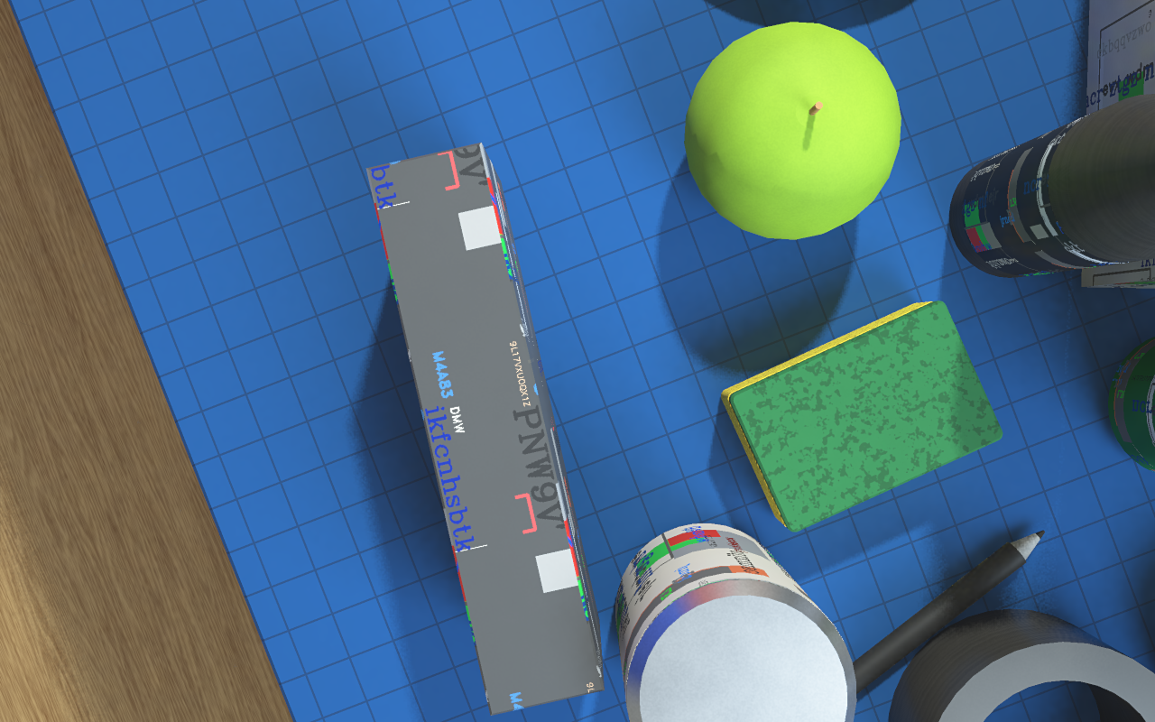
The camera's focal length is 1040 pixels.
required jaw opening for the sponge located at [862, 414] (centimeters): 6.2
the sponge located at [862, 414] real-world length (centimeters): 9.4
